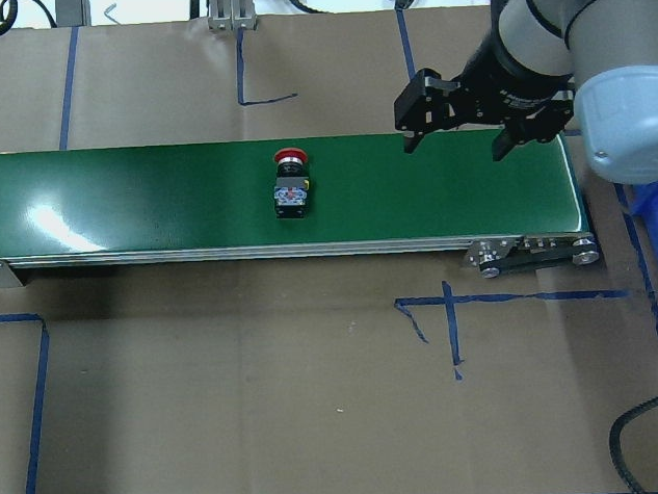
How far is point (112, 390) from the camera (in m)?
0.852
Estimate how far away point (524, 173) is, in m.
0.863
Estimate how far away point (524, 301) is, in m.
0.869
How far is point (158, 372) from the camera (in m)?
0.858
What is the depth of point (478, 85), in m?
0.589
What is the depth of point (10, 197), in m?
0.892
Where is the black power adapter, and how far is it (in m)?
(72, 1), 1.209 m
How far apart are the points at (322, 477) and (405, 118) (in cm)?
38.6
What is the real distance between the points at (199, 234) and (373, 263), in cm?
22.3
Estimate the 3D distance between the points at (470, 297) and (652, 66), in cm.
48.9
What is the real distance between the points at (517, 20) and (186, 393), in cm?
50.9
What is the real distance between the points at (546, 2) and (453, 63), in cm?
56.4
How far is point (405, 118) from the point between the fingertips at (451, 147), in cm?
9.3
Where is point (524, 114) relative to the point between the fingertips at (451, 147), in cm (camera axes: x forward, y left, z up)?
-12.4, -2.1, -0.3
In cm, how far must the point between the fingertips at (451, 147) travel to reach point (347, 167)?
17.7
